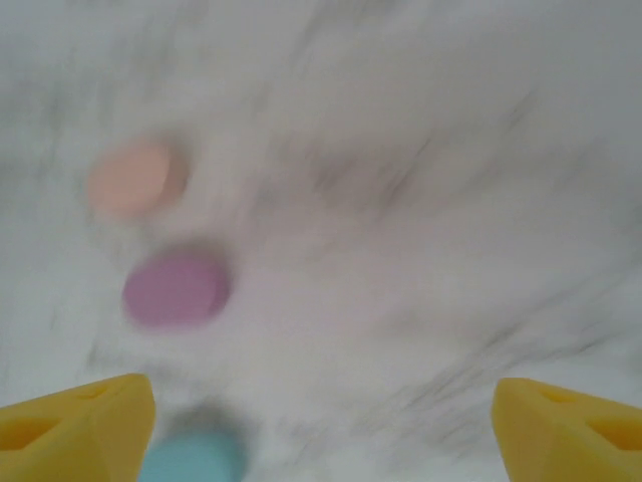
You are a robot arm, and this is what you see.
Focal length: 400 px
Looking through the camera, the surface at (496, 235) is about 8.2 inches away.
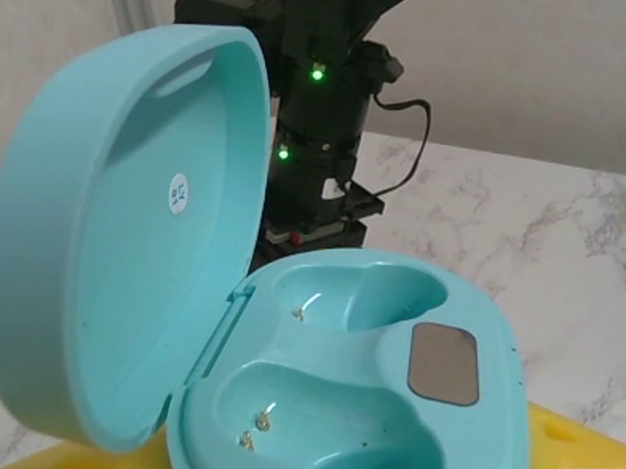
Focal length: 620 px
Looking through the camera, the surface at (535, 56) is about 25.8 inches away.
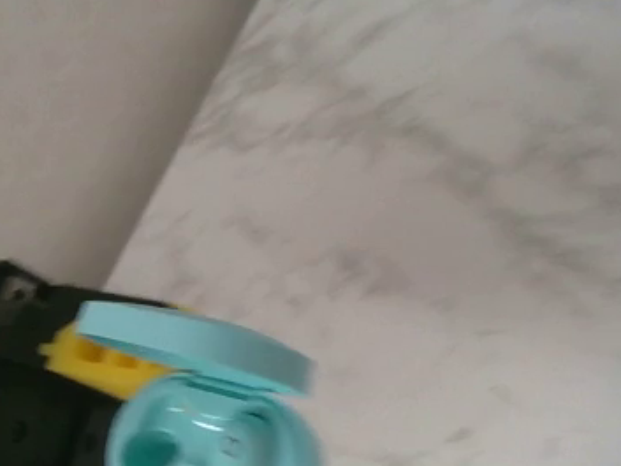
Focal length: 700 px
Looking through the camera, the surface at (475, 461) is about 17.1 inches away.
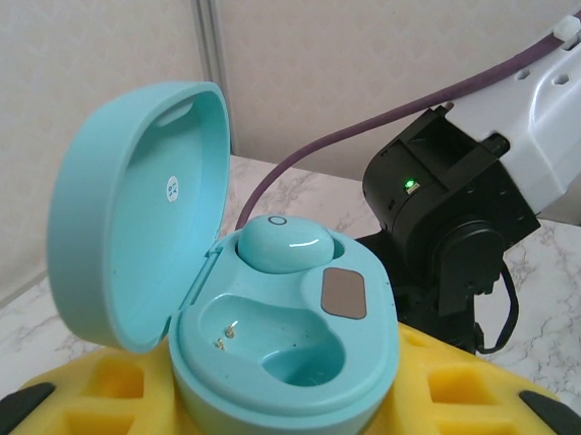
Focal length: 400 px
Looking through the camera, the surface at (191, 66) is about 31.4 inches away.
